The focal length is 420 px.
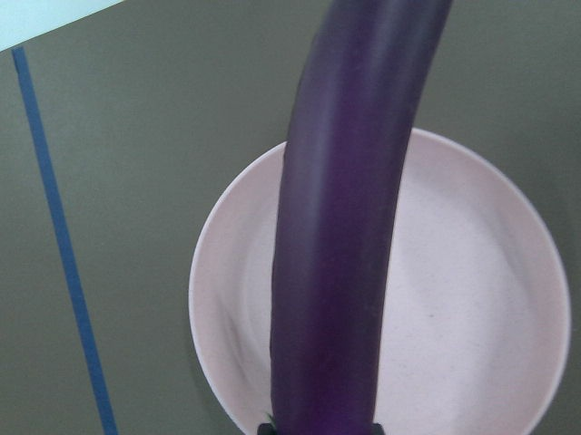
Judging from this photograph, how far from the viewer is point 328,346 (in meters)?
0.126

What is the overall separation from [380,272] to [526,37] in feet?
0.656

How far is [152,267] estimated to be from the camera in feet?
0.917

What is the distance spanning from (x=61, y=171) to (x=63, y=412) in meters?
0.167

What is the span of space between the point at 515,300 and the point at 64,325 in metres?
0.287

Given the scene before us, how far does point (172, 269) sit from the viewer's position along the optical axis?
0.277 m

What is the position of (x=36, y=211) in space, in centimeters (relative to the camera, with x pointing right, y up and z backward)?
(-17.8, 0.5, -29.5)

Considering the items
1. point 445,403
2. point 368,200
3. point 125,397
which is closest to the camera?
point 368,200

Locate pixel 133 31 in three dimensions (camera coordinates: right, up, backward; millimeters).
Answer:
(-106, 128, -285)

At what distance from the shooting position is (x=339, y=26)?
11.9 cm

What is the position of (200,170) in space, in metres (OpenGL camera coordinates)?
(-0.059, 0.032, -0.275)

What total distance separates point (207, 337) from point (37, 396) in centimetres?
14.4

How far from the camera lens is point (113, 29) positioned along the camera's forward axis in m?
0.288

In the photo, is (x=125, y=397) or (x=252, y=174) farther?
(x=125, y=397)

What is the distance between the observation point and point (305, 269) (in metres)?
0.124

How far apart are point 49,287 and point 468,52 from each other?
12.32 inches

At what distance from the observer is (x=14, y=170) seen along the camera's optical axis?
298mm

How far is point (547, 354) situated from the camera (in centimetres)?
22.2

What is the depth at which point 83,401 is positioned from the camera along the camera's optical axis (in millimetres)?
287

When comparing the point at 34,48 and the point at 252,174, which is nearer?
the point at 252,174

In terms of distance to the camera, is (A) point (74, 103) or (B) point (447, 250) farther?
(A) point (74, 103)

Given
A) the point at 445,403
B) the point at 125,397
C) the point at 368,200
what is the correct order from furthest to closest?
the point at 125,397, the point at 445,403, the point at 368,200

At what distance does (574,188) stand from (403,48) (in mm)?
179
